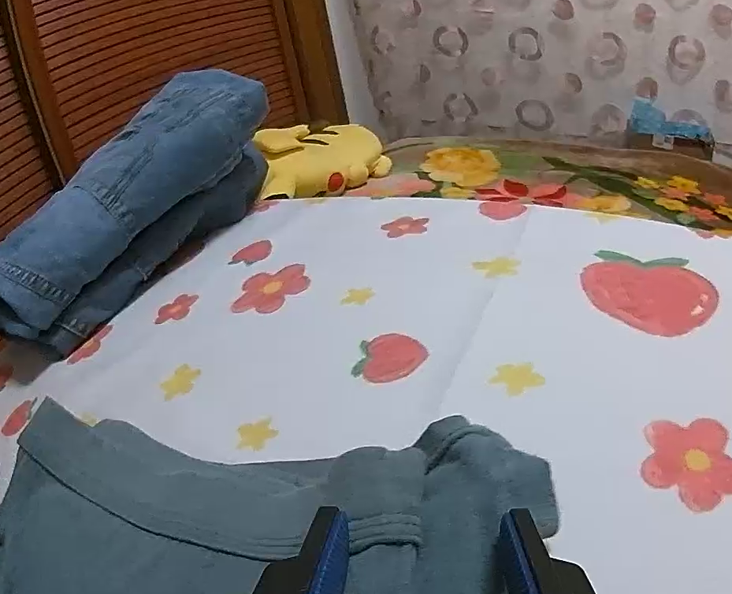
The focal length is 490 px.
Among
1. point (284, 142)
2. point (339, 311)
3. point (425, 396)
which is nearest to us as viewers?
point (425, 396)

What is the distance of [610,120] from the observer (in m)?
1.713

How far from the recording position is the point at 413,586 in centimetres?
11.7

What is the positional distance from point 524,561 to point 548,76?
2.018m

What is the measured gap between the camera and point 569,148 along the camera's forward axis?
1259mm

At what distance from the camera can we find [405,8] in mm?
1892

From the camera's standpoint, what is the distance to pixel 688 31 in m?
1.377

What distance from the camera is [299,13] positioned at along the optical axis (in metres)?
1.251

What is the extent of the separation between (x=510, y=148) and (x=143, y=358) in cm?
119.2

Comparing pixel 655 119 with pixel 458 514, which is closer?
pixel 458 514

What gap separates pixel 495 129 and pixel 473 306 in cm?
190.8

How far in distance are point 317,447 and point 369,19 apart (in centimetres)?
220.3

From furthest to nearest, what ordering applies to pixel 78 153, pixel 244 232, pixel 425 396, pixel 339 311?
1. pixel 78 153
2. pixel 244 232
3. pixel 339 311
4. pixel 425 396

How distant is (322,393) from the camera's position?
0.243 metres

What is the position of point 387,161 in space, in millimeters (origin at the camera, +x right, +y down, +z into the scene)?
(46, -334, 1215)

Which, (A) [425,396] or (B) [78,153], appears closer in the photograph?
(A) [425,396]

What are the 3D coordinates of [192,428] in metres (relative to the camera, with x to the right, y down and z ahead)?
(-0.087, 0.061, 0.237)

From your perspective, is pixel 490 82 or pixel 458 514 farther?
pixel 490 82

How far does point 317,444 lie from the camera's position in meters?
0.215

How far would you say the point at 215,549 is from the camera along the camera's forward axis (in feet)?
0.503

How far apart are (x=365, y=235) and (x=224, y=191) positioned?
12.1cm

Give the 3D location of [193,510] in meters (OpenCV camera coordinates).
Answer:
(-0.066, 0.076, 0.170)

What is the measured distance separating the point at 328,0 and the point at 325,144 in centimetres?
130.3
